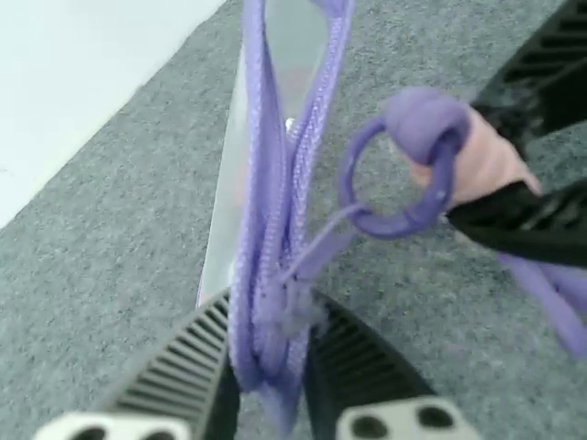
i need the depth for the spot at pixel (459, 333)
I need it in centimetres.
=> 22.8
i need the depth for the spot at pixel (184, 365)
I need it in centimetres.
=> 8.8
i need the depth for the spot at pixel (349, 71)
I need it in centimetres.
=> 37.2
i need the depth for the spot at pixel (543, 322)
I need it in centimetres.
=> 21.7
i need the depth for the spot at pixel (389, 261)
I need it in centimetres.
=> 26.4
i need the depth for the spot at pixel (156, 211)
I need it in centimetres.
=> 36.6
Is the gap between the camera and the spot at pixel (323, 221) smaller than 50 cm? (Y/N)
=> Y.
Please compute the straight-line distance between the spot at pixel (389, 261) and the spot at pixel (349, 71). I need it in centimetres.
=> 19.3
